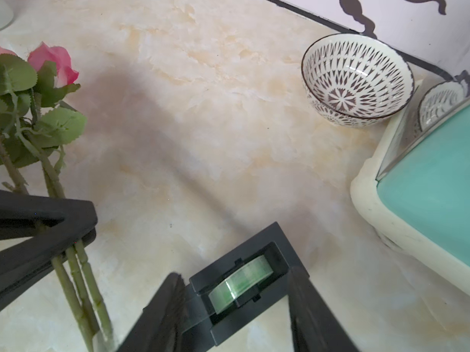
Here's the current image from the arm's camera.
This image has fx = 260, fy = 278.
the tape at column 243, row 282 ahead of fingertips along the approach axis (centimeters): 5.2
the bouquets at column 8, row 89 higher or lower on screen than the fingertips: higher
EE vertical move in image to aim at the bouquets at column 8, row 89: up
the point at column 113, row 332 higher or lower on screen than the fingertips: lower
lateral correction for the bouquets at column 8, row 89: left
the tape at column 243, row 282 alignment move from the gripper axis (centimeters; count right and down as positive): (0.5, 7.0)
